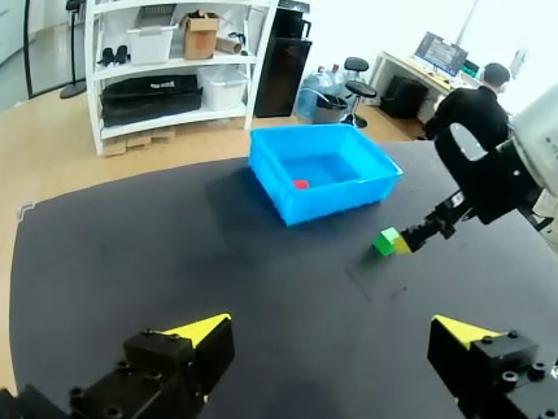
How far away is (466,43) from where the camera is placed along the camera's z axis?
91.24 inches

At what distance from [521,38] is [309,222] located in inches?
137.23

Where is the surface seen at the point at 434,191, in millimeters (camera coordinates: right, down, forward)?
(357, -46, 561)

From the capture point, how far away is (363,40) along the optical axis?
7.362ft

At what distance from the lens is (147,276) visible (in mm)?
310

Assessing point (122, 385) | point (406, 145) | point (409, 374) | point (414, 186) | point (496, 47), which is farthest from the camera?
point (496, 47)

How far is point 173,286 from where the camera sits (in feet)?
1.015

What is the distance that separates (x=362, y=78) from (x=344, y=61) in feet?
1.096

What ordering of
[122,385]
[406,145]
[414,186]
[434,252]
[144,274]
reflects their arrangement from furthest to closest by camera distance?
[406,145]
[414,186]
[434,252]
[144,274]
[122,385]

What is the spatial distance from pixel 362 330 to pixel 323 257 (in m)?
0.116

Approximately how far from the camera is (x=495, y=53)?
2.040 metres

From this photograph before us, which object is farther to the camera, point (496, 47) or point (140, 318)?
point (496, 47)

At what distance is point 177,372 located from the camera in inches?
2.60

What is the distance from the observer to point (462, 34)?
231.0 cm

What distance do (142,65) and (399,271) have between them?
1637mm

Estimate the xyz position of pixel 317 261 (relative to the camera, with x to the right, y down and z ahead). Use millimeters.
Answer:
(52, 72, 369)

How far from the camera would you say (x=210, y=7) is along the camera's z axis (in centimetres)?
153.7

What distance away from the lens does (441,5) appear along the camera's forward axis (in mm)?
2104

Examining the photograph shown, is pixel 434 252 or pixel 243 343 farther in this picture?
pixel 434 252

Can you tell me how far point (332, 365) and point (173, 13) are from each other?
5.956 ft

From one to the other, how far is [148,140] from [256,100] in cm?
89.8

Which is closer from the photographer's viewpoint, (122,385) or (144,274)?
(122,385)

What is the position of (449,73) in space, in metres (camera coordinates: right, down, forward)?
(1.767, -1.531, 2.272)
